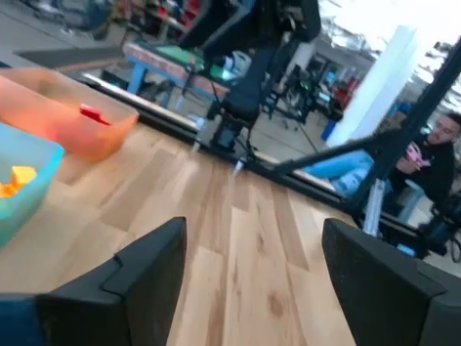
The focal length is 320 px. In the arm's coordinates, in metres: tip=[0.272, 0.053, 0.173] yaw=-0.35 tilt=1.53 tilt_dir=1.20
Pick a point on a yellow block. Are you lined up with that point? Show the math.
Yellow block: at (24, 172)
Where the gripper would land if lowered straight down: below the picture
Error right in the picture ≈ -0.185 m
Error up in the picture ≈ 0.217 m
Picture right, in the arm's axes = (cos(yaw), sin(yaw)) = (cos(-0.35), sin(-0.35)) = (0.939, -0.343)
Picture up, in the arm's axes = (-sin(yaw), cos(yaw)) = (0.343, 0.939)
Move = error right · picture right + error up · picture up = -0.185 · (0.939, -0.343) + 0.217 · (0.343, 0.939) = (-0.099, 0.267) m
Target = tip + move = (0.272, 0.053) + (-0.099, 0.267) = (0.173, 0.320) m
Distance to move = √((-0.099)² + 0.267²) = 0.285 m
Lined up (within 0.02 m)? 0.285 ≥ 0.02, so no
